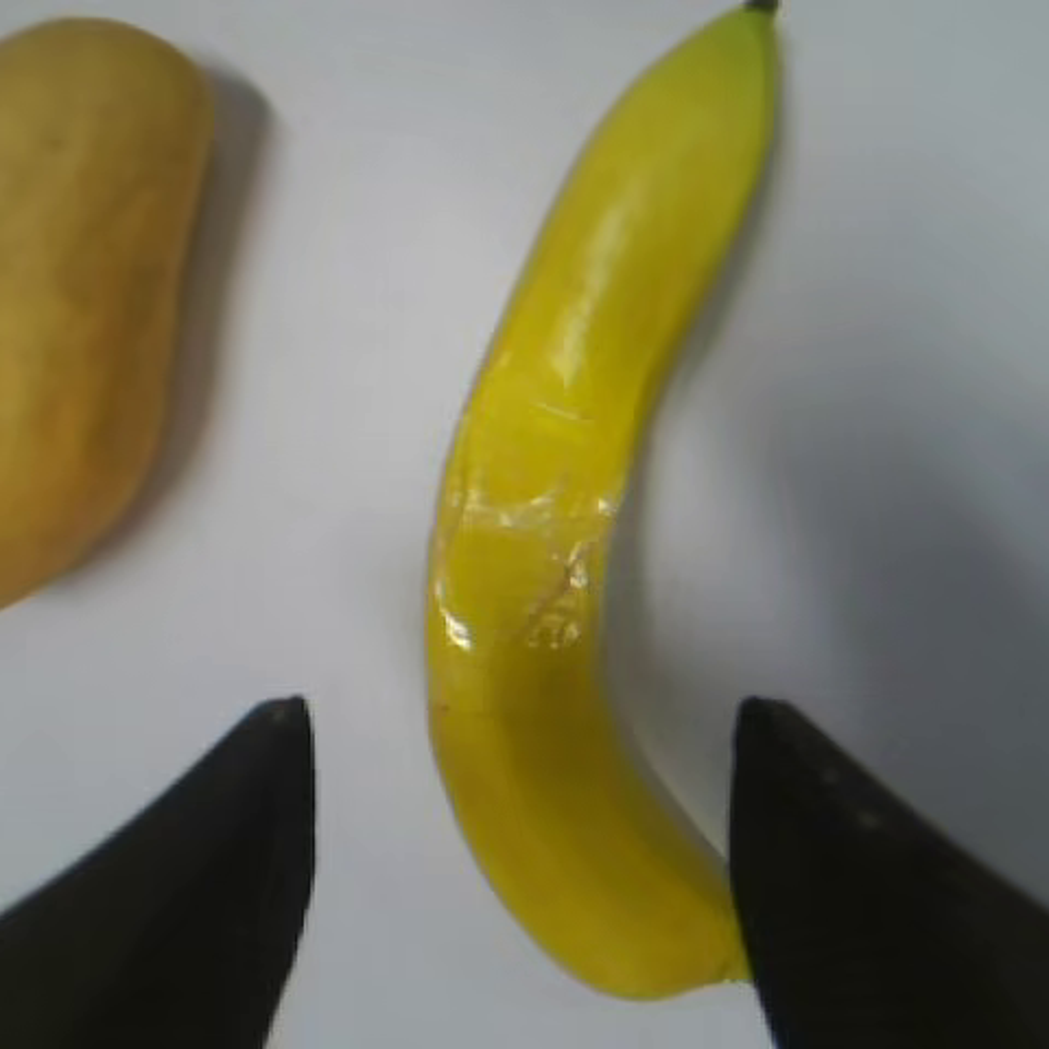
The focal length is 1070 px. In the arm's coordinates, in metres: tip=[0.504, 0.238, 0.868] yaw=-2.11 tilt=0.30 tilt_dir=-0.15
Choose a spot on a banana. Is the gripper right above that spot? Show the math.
Banana: pixel (593, 864)
Spot straight below the gripper: (559, 649)
Error right in the picture ≈ 0.007 m
Error up in the picture ≈ -0.037 m
Picture right, in the arm's axes = (cos(yaw), sin(yaw)) = (cos(-2.11), sin(-2.11)) = (-0.513, -0.858)
Picture up, in the arm's axes = (-sin(yaw), cos(yaw)) = (0.858, -0.513)
Move = error right × picture right + error up × picture up = 0.007 × (-0.513, -0.858) + (-0.037) × (0.858, -0.513) = (-0.035, 0.013) m
New position = tip + move = (0.504, 0.238) + (-0.035, 0.013) = (0.469, 0.251) m
Length of the move = √((-0.035)² + 0.013²) = 0.037 m
Lined up (within 0.02 m)? 0.037 ≥ 0.02, so no
